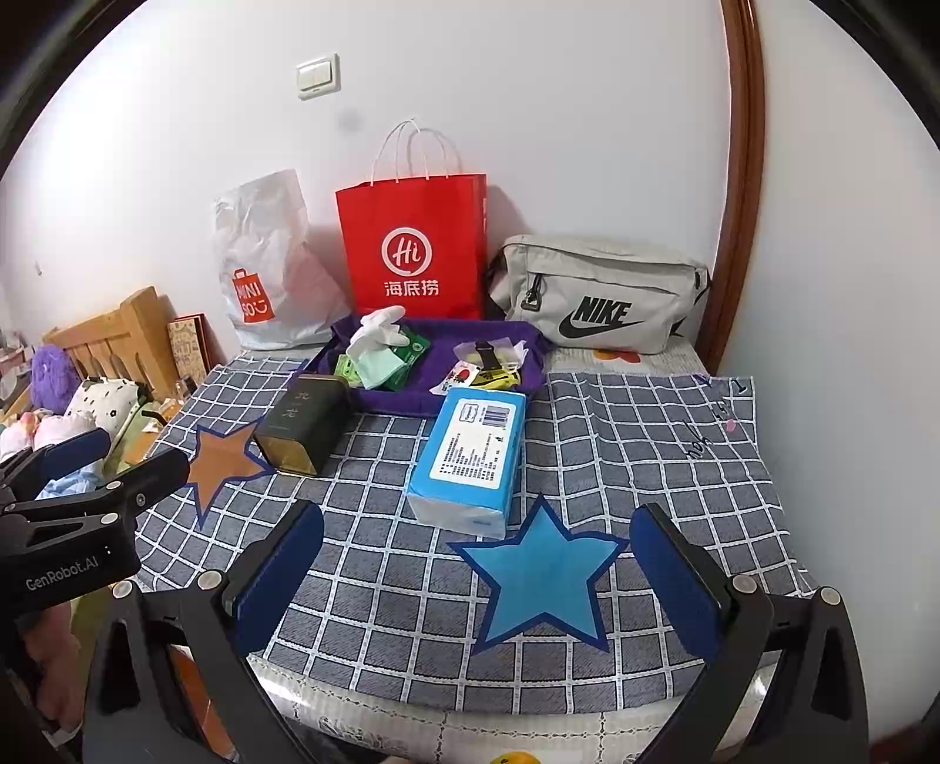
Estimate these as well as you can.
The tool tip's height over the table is 19.9 cm.
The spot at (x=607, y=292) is 10.3 cm above the table.
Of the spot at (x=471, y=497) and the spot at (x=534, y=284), the spot at (x=471, y=497) is lower.
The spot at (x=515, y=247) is 15.5 cm above the table.
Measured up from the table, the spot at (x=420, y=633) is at 0.0 cm.
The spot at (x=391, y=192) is 25.8 cm above the table.
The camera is 30.8 cm above the table.
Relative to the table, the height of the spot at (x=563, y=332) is 3.1 cm.
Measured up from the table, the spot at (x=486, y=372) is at 3.5 cm.
